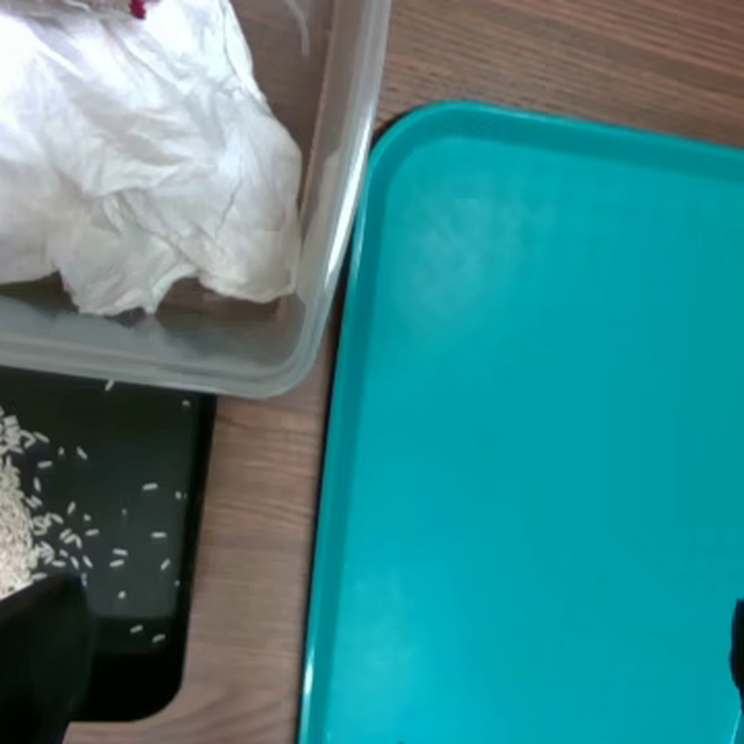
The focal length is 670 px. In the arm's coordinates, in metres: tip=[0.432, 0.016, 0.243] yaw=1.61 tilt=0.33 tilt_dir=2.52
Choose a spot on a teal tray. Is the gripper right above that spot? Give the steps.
Teal tray: pixel (623, 282)
Spot straight below the gripper: (310, 346)
Gap right in the picture ≈ 0.163 m
Gap up in the picture ≈ 0.032 m
Picture right, in the arm's axes = (cos(yaw), sin(yaw)) = (cos(1.61), sin(1.61)) = (-0.039, 0.999)
Picture up, in the arm's axes = (-sin(yaw), cos(yaw)) = (-0.999, -0.039)
Move = gap right × picture right + gap up × picture up = 0.163 × (-0.039, 0.999) + 0.032 × (-0.999, -0.039) = (-0.038, 0.162) m
Target = tip + move = (0.432, 0.016) + (-0.038, 0.162) = (0.394, 0.178) m
Length of the move = √((-0.038)² + 0.162²) = 0.166 m
Lined up (within 0.02 m)? 0.166 ≥ 0.02, so no
